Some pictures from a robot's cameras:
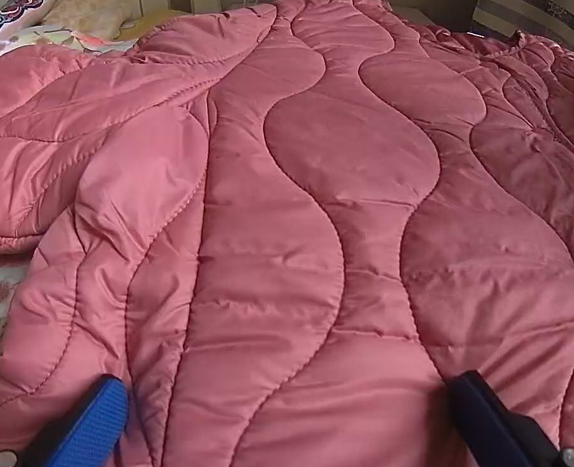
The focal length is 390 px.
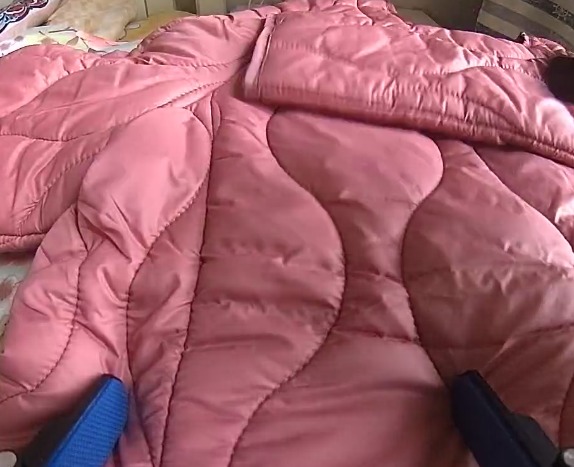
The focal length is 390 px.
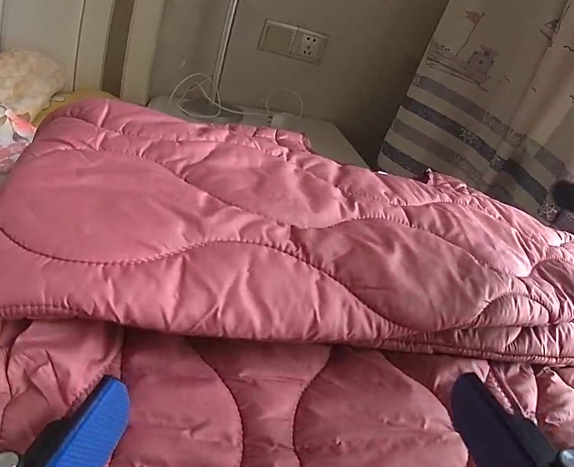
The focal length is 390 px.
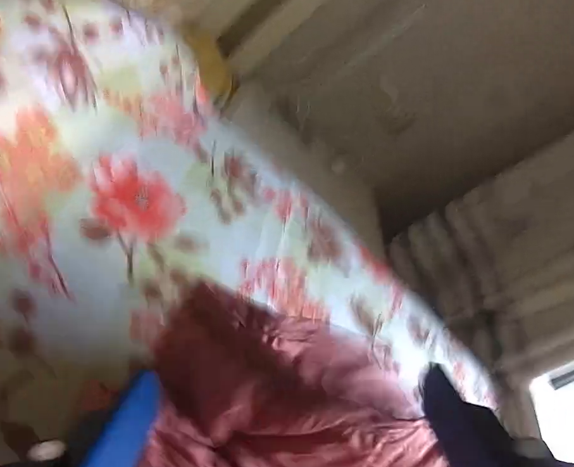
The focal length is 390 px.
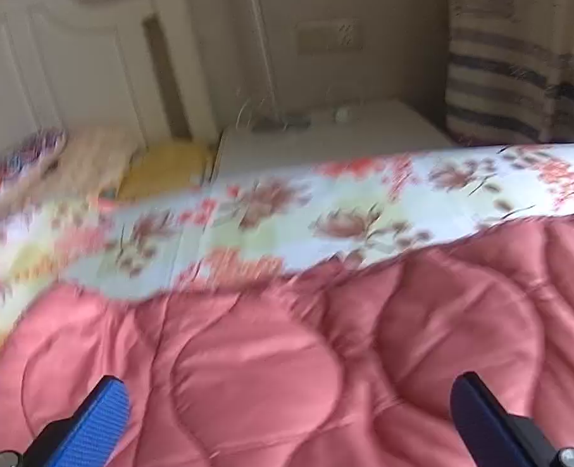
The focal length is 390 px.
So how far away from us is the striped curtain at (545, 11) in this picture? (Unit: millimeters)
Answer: 574 mm.
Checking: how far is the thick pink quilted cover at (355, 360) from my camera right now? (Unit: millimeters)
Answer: 168 mm.
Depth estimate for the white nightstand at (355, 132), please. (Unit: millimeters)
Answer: 941 mm.
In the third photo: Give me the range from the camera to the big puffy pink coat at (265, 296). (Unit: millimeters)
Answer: 149 mm.
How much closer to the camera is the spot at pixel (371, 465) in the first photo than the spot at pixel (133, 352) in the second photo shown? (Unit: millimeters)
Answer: 22 mm.
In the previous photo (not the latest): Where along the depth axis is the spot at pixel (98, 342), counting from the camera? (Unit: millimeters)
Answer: 180 mm.
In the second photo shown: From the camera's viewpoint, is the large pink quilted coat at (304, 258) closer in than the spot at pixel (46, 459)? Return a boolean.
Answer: False
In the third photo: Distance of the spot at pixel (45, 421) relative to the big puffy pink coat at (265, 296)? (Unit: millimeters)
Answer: 95 mm.
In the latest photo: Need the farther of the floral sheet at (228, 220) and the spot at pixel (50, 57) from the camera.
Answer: The spot at pixel (50, 57).
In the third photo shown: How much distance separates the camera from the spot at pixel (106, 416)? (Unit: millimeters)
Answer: 89 mm.
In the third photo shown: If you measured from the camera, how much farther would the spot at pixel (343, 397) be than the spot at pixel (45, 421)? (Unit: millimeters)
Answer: 50 mm.
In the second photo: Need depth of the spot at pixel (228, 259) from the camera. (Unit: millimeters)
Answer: 118 mm.
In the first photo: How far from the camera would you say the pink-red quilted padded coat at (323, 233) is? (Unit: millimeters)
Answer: 126 mm.
